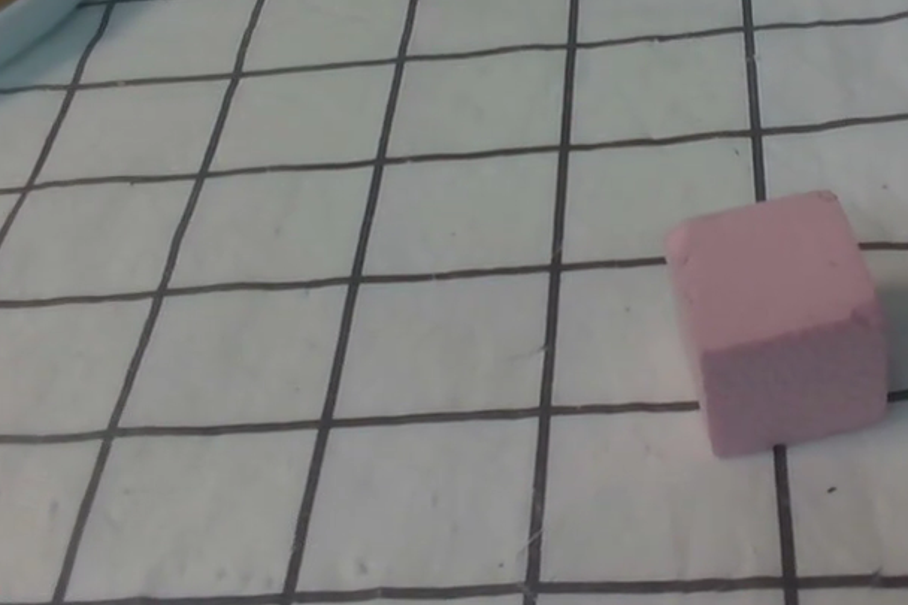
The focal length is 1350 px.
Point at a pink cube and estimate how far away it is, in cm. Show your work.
Location: (781, 317)
Endpoints: (755, 205), (808, 440)
Apparent size = sqrt((808 - 755)^2 + (440 - 205)^2) = 241 px
Physical size ≈ 4.7 cm
Depth = focal length * physical size / apparent size = 1350 * 4.7 / 241 = 26.3 cm
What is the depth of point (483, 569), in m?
0.26
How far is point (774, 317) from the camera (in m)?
0.25
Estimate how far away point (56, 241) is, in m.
0.34
